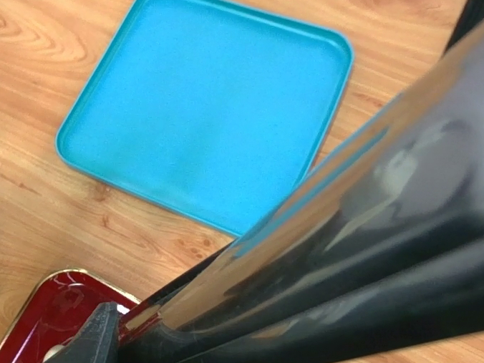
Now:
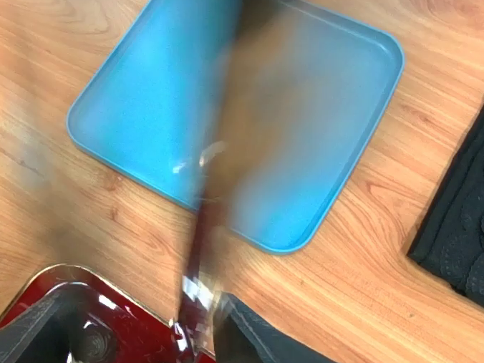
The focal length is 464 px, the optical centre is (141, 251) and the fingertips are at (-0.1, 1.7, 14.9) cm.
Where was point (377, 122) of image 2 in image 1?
[334, 110]
